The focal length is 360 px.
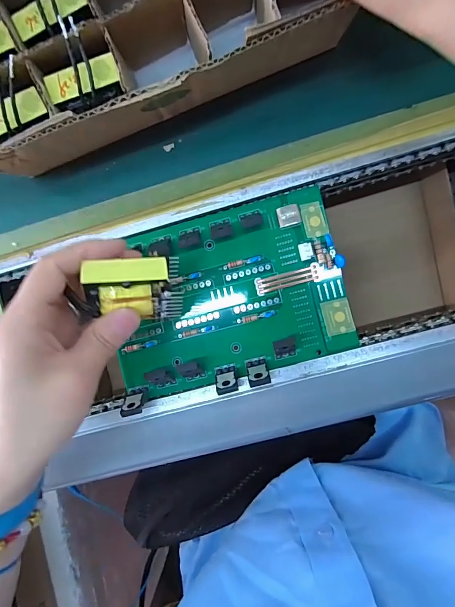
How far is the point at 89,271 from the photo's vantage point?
7.96 inches

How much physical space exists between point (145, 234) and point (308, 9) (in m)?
0.171

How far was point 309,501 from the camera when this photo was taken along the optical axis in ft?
0.874

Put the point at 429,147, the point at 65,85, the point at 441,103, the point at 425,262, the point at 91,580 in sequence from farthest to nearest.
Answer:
the point at 91,580, the point at 425,262, the point at 429,147, the point at 441,103, the point at 65,85

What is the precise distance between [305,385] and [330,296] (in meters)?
0.067

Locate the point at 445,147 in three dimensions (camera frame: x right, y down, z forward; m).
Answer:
(0.157, -0.112, 0.260)

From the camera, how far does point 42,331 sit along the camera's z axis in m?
0.187

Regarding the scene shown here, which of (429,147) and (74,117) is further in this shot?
(429,147)

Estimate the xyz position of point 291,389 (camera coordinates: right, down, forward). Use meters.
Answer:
(0.046, 0.062, 0.263)

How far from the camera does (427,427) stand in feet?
1.375

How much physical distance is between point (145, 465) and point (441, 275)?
1.028 feet

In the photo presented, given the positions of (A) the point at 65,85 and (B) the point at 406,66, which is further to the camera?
(B) the point at 406,66

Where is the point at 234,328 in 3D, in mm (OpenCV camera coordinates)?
(5, 18, 271)

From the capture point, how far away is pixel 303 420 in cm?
25.9

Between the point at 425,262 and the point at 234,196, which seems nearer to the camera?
the point at 234,196

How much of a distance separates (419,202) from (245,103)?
0.199m

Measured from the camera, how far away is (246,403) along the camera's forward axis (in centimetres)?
26.0

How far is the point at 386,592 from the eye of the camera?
0.196m

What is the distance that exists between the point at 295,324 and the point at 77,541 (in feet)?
1.777

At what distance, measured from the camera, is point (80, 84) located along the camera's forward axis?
0.208 meters

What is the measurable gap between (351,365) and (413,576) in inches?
4.81

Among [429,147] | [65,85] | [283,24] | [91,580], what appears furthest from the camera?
[91,580]

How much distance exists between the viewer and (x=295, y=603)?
0.213 metres
